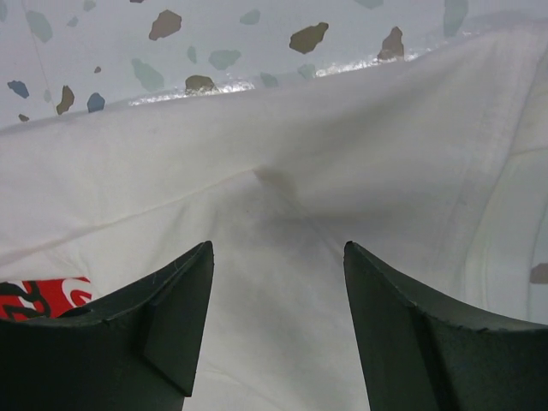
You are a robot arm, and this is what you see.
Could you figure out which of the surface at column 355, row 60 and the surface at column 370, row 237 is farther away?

It would be the surface at column 370, row 237.

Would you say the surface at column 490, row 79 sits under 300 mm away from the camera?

yep

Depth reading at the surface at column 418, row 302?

Approximately 82 mm.

